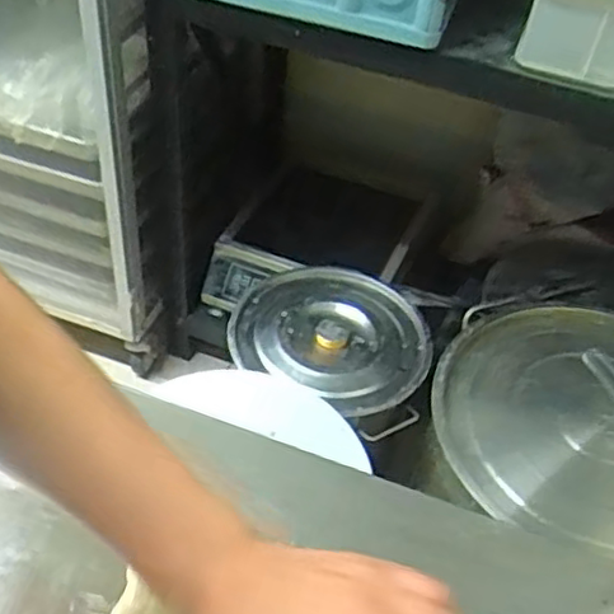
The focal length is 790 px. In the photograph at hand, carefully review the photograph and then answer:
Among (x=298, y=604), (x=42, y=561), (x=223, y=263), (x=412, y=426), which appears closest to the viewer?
(x=298, y=604)

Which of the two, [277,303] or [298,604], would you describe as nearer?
[298,604]

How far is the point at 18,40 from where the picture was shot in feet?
3.863

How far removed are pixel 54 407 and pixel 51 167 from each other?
103.1cm

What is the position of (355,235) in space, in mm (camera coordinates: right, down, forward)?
(105, -152, 1756)

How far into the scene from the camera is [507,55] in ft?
3.410

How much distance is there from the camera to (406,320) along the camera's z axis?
1.316 metres

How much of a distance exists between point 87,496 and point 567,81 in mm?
887

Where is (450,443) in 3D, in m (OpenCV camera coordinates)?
(0.192, 0.184, 1.045)

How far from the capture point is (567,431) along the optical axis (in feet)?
3.512

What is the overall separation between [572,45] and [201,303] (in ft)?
2.799

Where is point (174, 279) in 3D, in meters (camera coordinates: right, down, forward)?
(-0.260, -0.052, 1.556)

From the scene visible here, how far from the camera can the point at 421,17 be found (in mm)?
1028

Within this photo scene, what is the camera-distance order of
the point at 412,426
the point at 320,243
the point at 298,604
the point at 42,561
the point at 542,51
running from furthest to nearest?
the point at 320,243 > the point at 412,426 > the point at 542,51 > the point at 42,561 > the point at 298,604

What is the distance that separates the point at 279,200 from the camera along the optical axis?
70.49 inches

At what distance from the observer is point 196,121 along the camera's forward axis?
169.6 centimetres

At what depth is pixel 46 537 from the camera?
0.468 meters

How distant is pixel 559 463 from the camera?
104.4 cm

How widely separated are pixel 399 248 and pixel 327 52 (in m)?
0.657

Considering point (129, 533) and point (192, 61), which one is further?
point (192, 61)

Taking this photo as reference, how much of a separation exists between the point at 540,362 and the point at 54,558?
2.693 feet

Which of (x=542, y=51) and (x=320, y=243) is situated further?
(x=320, y=243)

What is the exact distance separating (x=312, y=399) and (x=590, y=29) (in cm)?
59.1
